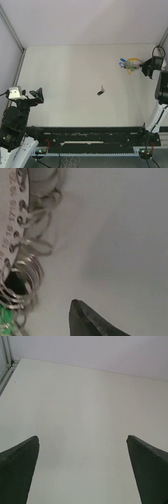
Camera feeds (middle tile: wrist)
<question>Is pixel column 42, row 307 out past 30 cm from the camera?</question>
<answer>No.</answer>
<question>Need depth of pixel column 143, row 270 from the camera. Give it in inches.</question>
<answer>About 6.0 in.</answer>
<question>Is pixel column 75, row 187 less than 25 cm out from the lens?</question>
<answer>Yes.</answer>
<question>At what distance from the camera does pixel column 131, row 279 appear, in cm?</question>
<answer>About 15.6 cm.</answer>
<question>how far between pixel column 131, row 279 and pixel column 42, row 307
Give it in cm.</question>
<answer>About 5.8 cm.</answer>
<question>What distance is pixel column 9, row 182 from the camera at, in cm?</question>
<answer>About 17.7 cm.</answer>
